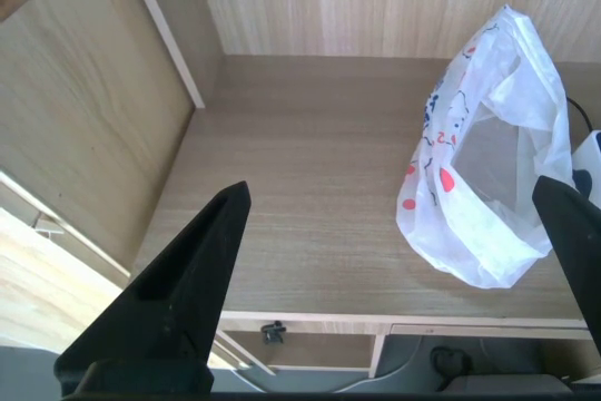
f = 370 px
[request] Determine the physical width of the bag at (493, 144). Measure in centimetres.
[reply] 20.2 centimetres
